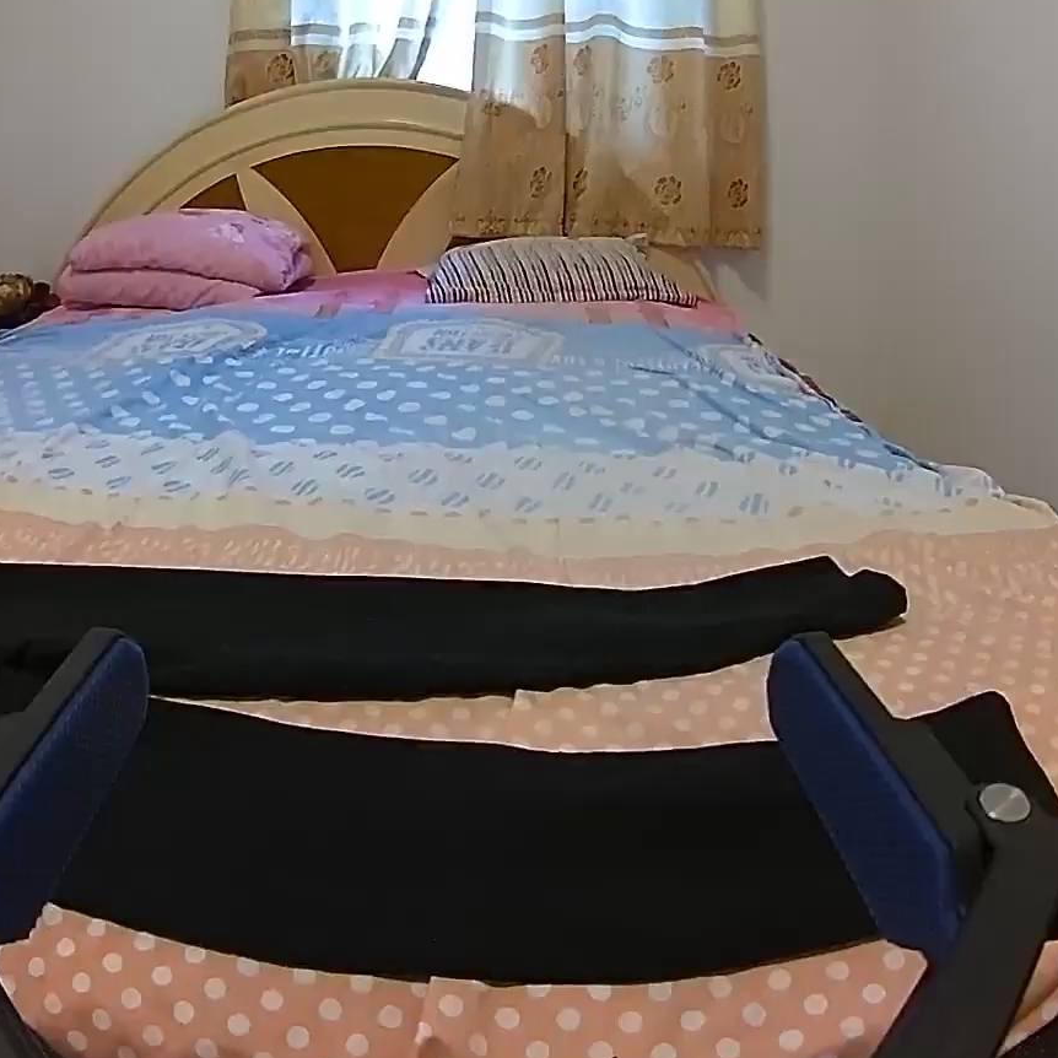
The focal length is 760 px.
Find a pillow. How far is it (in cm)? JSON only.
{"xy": [517, 268], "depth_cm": 171.4}
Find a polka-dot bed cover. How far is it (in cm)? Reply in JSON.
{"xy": [5, 451], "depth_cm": 80.6}
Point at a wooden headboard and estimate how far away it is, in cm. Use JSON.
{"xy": [354, 162], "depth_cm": 196.6}
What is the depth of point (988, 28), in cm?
128.4
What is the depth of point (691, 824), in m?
0.294
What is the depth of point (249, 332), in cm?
140.7
